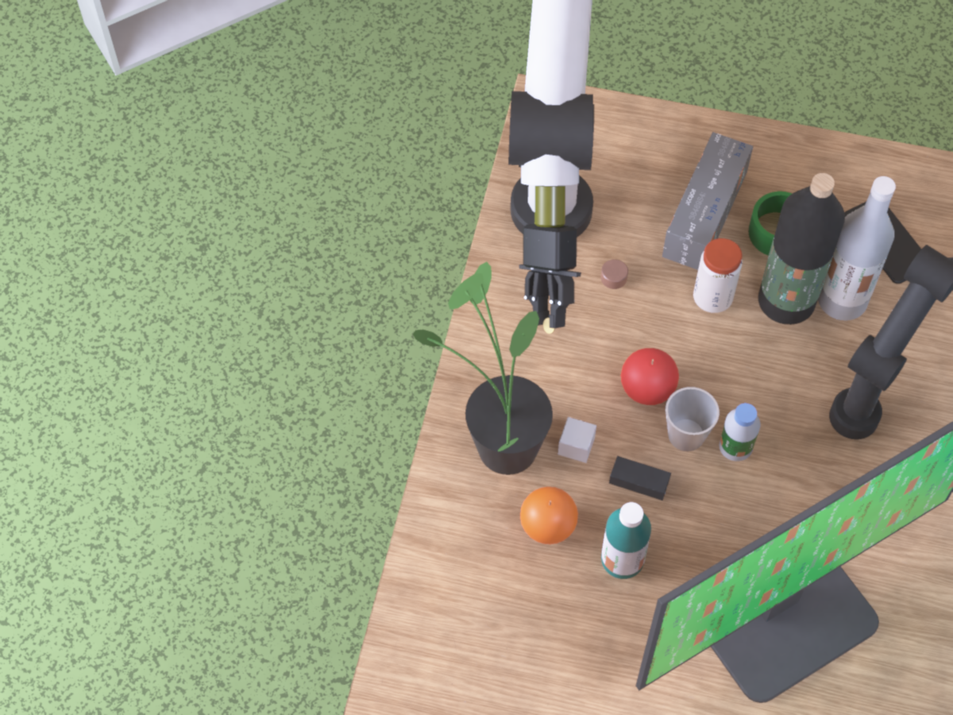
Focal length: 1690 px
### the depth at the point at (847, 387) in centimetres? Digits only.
249

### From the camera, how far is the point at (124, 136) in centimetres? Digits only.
356

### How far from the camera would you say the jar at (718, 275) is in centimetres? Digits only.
246

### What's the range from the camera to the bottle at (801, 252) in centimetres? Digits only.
237

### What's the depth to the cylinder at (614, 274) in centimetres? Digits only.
256

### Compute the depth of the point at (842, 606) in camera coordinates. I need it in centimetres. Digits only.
232

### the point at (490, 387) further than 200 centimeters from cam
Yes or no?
yes

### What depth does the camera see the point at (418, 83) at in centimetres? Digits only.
362

